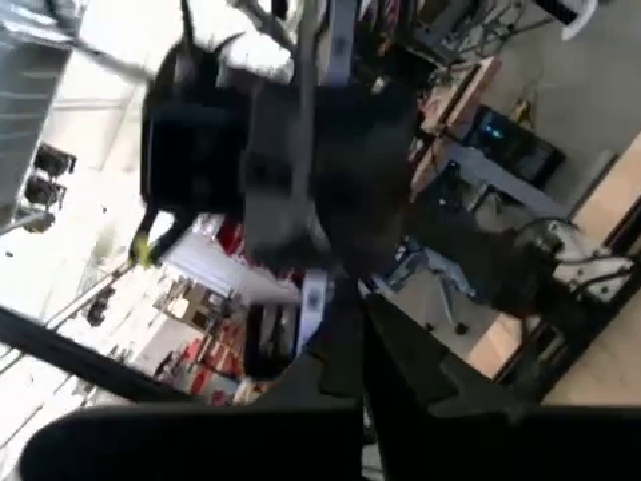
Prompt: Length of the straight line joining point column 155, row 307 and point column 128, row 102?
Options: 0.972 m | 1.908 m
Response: 1.908 m

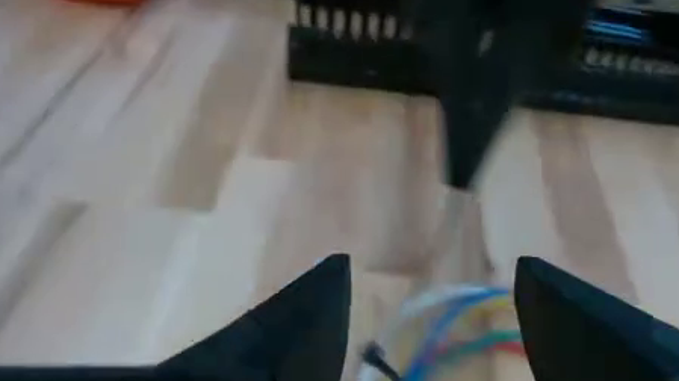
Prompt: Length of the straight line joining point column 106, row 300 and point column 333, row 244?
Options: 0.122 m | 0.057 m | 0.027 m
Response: 0.122 m

